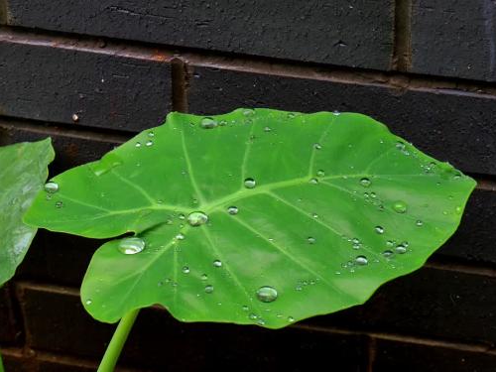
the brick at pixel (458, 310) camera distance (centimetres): 63.6
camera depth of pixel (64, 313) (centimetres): 68.7
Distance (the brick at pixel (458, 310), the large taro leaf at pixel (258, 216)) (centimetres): 17.6
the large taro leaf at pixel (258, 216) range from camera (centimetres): 52.1
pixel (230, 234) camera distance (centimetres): 51.4
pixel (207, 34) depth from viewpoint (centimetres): 60.2
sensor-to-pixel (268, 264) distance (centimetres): 50.2
